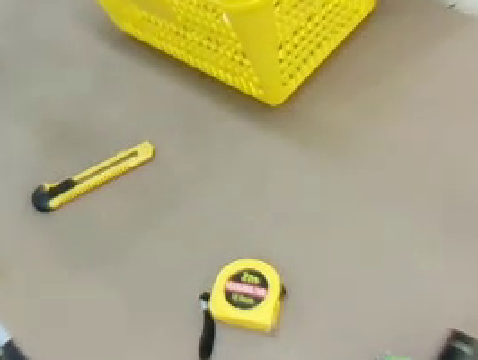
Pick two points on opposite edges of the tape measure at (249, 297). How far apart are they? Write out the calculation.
Physical span ~ 7.4 cm
Opposite edges: (204, 318), (281, 283)
Span in pixels = sqrt((281 - 204)**2 + (318 - 283)**2) = 85 px
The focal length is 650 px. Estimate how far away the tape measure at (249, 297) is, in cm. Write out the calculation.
Distance from the camera = focal length * physical span / span in pixels = 650 * 7.4 / 85 = 56.6 cm
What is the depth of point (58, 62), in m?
0.84
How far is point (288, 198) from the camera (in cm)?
61.6
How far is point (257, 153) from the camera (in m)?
0.66
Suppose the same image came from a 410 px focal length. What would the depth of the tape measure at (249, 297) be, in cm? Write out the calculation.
Distance from the camera = focal length * physical span / span in pixels = 410 * 7.4 / 85 = 35.7 cm
